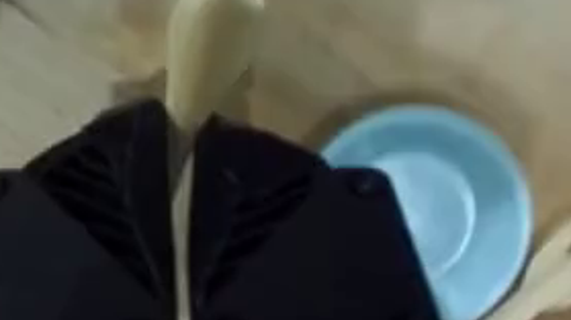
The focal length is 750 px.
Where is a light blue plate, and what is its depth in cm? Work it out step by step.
Location: (443, 191)
Edge pixels: (387, 111), (511, 285)
Span in pixels = √((511 − 387)² + (285 − 111)²) = 214 px
True span ≈ 7.5 cm
Depth = focal length × true span ÷ span in pixels = 750 × 7.5 ÷ 214 = 26.3 cm
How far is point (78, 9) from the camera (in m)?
0.252
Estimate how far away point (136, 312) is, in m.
0.114
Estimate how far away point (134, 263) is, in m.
0.127
